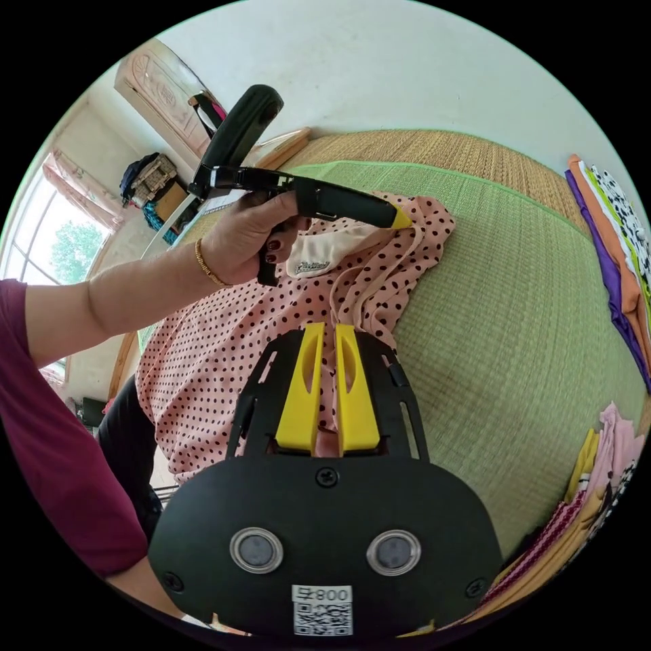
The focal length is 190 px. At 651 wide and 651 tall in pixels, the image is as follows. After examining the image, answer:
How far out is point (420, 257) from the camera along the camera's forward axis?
0.654 ft

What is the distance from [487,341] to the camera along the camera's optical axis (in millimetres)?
152

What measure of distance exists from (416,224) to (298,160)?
1.787 ft

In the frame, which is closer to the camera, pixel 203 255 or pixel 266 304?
pixel 203 255

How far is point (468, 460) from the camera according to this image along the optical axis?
12.1 cm

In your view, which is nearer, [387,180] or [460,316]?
[460,316]

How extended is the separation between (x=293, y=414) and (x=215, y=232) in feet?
0.58

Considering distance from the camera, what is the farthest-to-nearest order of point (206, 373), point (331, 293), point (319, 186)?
point (206, 373) → point (331, 293) → point (319, 186)

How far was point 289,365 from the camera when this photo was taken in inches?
3.45

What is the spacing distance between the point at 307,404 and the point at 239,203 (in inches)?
7.00

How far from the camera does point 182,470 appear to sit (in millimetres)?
198

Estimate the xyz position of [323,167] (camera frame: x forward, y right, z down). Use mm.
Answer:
(379, -11, -413)

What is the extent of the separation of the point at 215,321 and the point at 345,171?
0.42 meters

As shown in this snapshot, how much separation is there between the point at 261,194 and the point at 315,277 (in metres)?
0.12

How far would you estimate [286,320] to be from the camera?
9.34 inches

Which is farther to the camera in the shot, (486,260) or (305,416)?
(486,260)

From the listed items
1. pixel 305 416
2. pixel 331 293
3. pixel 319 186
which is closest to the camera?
pixel 305 416

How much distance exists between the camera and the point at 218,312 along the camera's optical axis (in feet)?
0.99

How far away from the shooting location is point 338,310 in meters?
0.20

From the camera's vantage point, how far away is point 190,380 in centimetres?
25.9

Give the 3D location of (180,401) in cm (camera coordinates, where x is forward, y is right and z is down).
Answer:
(25.7, -25.8, 12.4)

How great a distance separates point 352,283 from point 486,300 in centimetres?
15.6

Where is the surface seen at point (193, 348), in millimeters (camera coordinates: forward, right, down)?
(300, -250, 34)
